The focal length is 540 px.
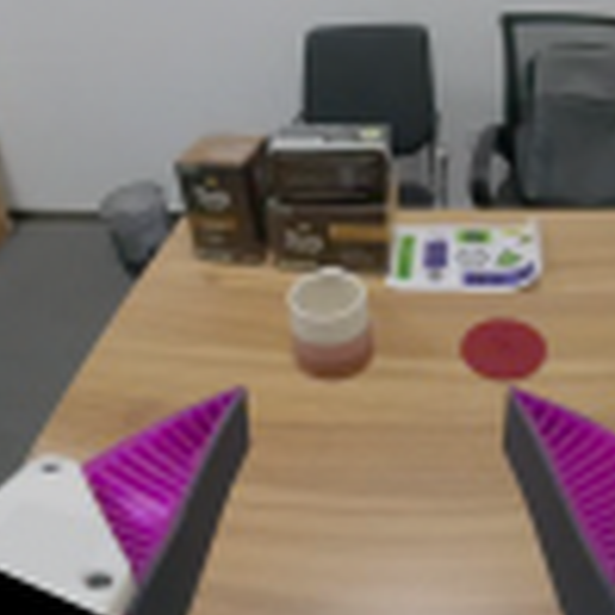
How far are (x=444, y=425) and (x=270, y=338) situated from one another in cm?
21.8

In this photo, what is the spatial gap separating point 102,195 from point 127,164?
0.740ft

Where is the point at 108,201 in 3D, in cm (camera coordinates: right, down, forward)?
(-81.2, -39.0, 206.9)

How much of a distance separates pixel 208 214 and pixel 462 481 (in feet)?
1.45

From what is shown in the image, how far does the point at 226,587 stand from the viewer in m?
0.39

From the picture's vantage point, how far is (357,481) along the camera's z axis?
452 mm

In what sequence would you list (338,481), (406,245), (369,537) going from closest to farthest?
(369,537) → (338,481) → (406,245)

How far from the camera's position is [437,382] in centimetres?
52.5

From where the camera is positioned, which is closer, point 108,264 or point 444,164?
point 444,164

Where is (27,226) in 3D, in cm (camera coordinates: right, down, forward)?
(-138.9, -32.2, 241.1)

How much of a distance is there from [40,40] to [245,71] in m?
0.90

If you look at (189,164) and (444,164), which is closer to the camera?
(189,164)

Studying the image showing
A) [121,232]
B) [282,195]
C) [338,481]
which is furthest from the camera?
[121,232]

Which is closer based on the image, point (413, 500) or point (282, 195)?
point (413, 500)

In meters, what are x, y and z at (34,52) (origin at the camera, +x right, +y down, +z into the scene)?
(-1.151, -0.949, 1.826)

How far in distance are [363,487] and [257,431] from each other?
11.7 centimetres

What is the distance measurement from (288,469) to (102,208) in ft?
6.00

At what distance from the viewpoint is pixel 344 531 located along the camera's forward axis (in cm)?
41.7

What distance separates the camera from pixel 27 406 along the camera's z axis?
1.52 metres

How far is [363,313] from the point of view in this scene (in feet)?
1.71

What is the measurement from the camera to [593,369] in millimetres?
497

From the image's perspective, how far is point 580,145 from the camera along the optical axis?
3.732ft

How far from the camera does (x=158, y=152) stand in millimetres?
2009
